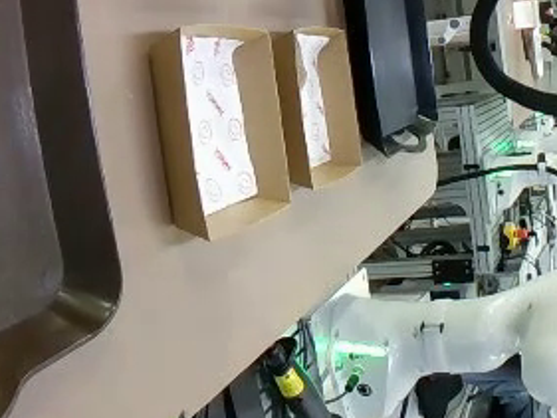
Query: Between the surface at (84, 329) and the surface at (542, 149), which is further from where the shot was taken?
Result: surface at (542, 149)
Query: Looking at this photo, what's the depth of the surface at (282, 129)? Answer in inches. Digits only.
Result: 25.2
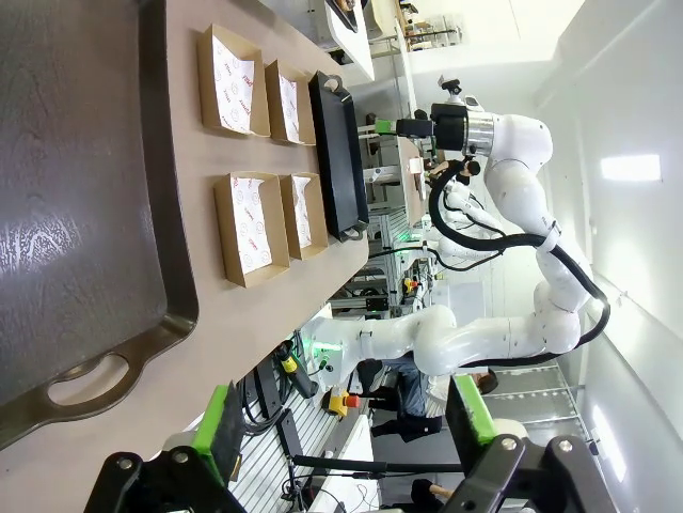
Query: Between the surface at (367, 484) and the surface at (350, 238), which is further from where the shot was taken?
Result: surface at (367, 484)
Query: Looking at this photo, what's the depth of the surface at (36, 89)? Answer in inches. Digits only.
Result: 8.4
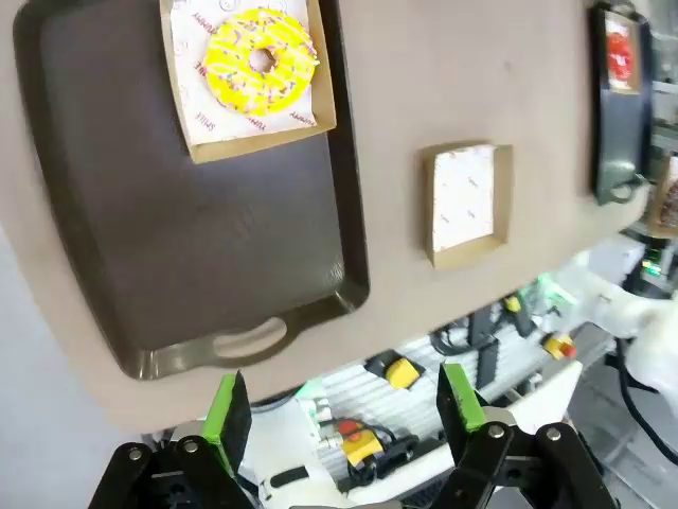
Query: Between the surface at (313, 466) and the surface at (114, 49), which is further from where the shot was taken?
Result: surface at (313, 466)
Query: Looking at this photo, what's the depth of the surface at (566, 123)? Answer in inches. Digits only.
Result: 20.0
